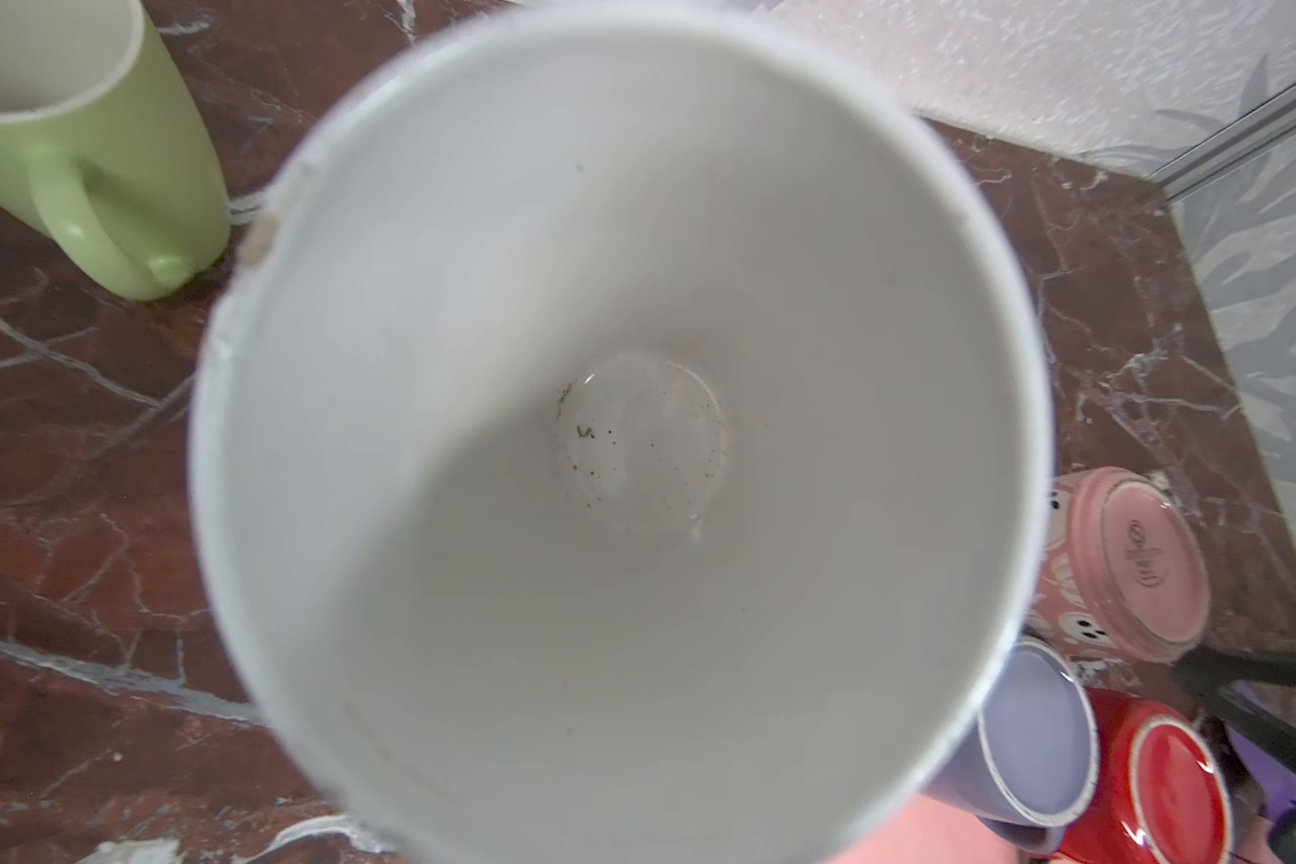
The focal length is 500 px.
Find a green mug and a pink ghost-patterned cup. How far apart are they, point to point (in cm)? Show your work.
Green mug: pixel (127, 184), depth ≈ 18.6 cm
Pink ghost-patterned cup: pixel (1121, 601), depth ≈ 22.2 cm
Gap in the image plane ≈ 43.4 cm
Depth gap = 22.2 - 18.6 = 3.6 cm
Total distance = √(gap in the image plane² + depth gap²) = √(43.4² + 3.6²) = 43.5 cm
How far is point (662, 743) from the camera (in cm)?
6.8
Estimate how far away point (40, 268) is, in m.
0.234
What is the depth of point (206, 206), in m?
0.227
